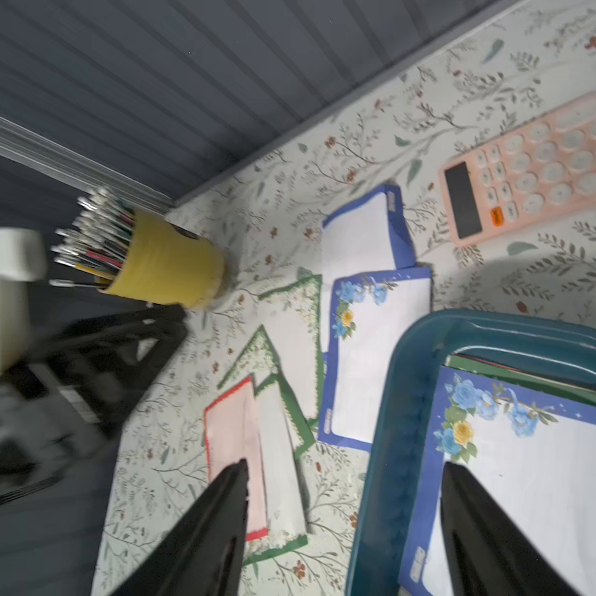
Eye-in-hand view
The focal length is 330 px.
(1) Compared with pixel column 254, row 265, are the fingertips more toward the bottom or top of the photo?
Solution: Bottom
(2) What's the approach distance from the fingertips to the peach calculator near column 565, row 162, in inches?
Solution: 8.7 inches
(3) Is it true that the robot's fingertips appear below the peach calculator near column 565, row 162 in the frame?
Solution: Yes
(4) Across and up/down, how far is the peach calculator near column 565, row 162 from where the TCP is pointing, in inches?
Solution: Right by 6.8 inches and up by 2.2 inches
